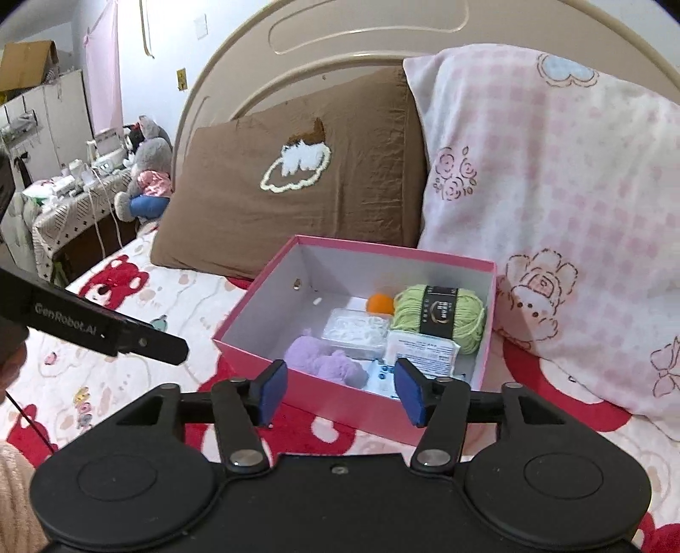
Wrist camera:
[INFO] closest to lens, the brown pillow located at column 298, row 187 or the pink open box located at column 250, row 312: pink open box
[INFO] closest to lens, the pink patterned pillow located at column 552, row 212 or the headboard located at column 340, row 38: pink patterned pillow
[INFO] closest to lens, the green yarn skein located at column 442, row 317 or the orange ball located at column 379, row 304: green yarn skein
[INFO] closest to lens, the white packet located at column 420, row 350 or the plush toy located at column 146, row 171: white packet
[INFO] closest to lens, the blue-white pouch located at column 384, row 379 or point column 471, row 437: point column 471, row 437
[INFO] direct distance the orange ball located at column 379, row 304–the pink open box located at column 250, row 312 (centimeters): 17
